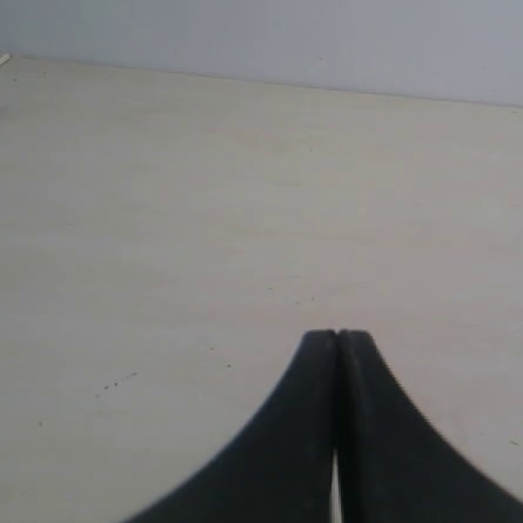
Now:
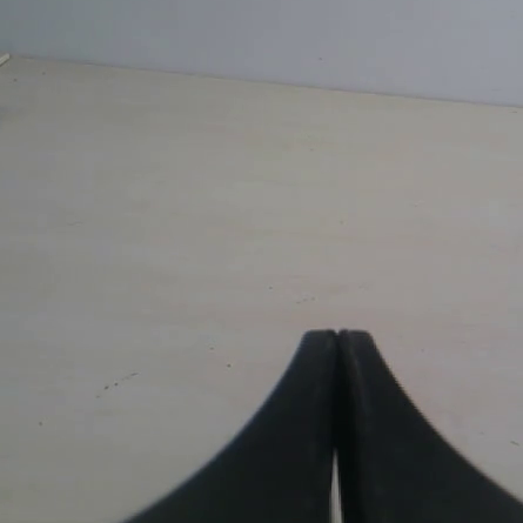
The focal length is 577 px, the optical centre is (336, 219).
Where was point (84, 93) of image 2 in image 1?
[84, 93]
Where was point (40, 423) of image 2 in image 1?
[39, 424]
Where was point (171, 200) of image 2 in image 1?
[170, 200]
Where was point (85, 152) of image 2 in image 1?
[85, 152]
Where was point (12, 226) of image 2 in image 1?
[12, 226]
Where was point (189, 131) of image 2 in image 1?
[189, 131]
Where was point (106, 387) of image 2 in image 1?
[105, 387]
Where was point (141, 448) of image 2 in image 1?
[140, 448]
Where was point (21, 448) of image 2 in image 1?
[21, 448]
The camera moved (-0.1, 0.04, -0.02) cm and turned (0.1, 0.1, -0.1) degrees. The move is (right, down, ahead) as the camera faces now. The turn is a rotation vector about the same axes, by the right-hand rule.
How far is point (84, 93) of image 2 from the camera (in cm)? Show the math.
Same point in image 1: (84, 93)
Lens distortion: small
Without the rotation = (84, 93) rotated by (-0.1, -0.1, 0.1) degrees = (83, 94)
Shift in x = 83 - 84 = -1 px, too small to triangulate
Depth: about 59.5 cm
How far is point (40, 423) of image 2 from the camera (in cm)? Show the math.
Same point in image 1: (39, 424)
Lens distortion: small
Without the rotation = (39, 424) rotated by (-0.1, -0.1, 0.1) degrees = (37, 425)
Shift in x = 37 - 40 = -3 px, too small to triangulate
Depth: about 28.8 cm
